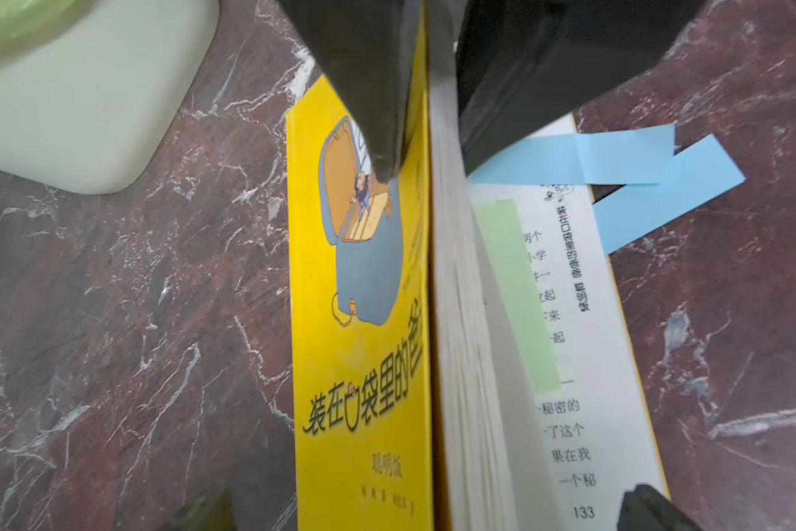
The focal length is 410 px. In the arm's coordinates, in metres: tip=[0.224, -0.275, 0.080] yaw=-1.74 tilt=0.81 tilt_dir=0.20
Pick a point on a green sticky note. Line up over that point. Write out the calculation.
Green sticky note: pixel (518, 295)
Where the gripper would land: (492, 458)
Offset right in the image ≈ 0.015 m
Offset up in the image ≈ 0.060 m
Image right, in the arm's axes = (cos(yaw), sin(yaw)) = (cos(-1.74), sin(-1.74)) = (-0.168, -0.986)
Image up, in the arm's axes = (-sin(yaw), cos(yaw)) = (0.986, -0.168)
Move = offset right × image right + offset up × image up = 0.015 × (-0.168, -0.986) + 0.060 × (0.986, -0.168) = (0.057, -0.025) m
New position = tip + move = (0.224, -0.275) + (0.057, -0.025) = (0.281, -0.300) m
Length of the move = √(0.057² + (-0.025)²) = 0.062 m
Lined up to begin with (within 0.02 m)? 0.062 ≥ 0.02, so no
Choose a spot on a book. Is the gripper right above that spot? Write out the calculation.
Book: pixel (360, 350)
Where the gripper would land: (492, 458)
Offset right in the image ≈ -0.043 m
Offset up in the image ≈ 0.038 m
Image right, in the arm's axes = (cos(yaw), sin(yaw)) = (cos(-1.74), sin(-1.74)) = (-0.168, -0.986)
Image up, in the arm's axes = (-sin(yaw), cos(yaw)) = (0.986, -0.168)
Move = offset right × image right + offset up × image up = -0.043 × (-0.168, -0.986) + 0.038 × (0.986, -0.168) = (0.045, 0.036) m
New position = tip + move = (0.224, -0.275) + (0.045, 0.036) = (0.269, -0.239) m
Length of the move = √(0.045² + 0.036²) = 0.058 m
Lined up (within 0.02 m)? 0.058 ≥ 0.02, so no
